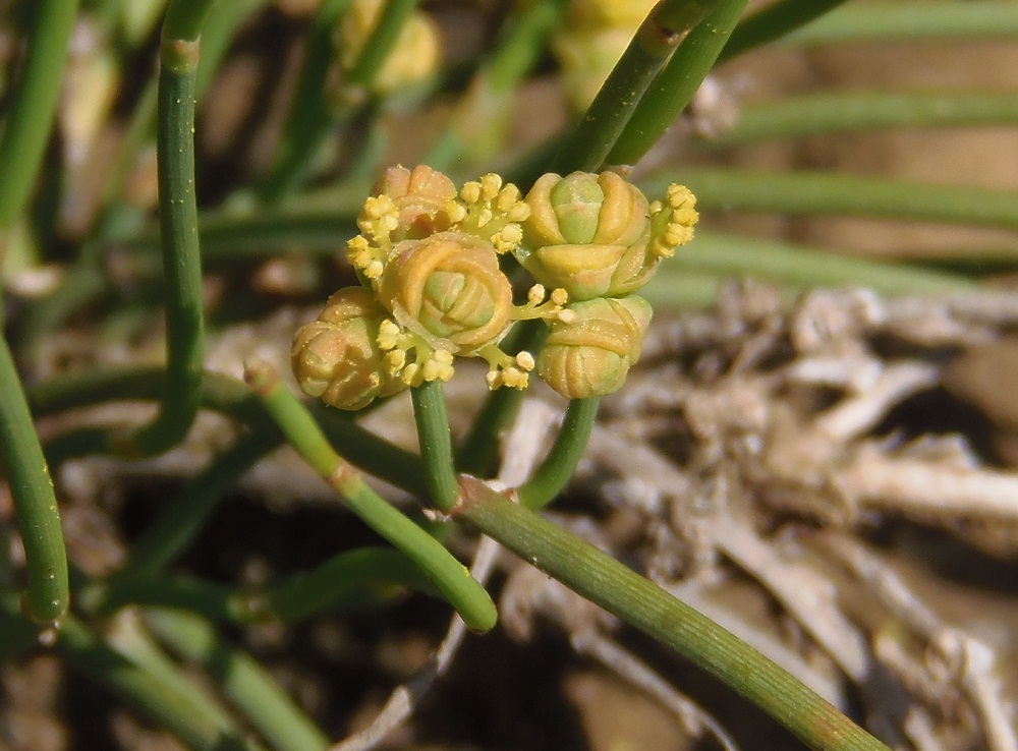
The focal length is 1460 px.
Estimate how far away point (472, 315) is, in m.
0.058
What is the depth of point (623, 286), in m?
0.061
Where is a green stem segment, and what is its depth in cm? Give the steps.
Position in the image: (373, 502)
Endpoints: (246, 371), (493, 626)
Size in the image = √((493 - 246)² + (626 - 371)²) = 355 px
Physical size ≈ 1.5 cm
Depth = focal length · physical size / size in the image = 1460 · 1.5 / 355 = 6.2 cm
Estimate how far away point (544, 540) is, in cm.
6.3
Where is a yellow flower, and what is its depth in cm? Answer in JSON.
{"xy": [448, 291], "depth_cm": 5.7}
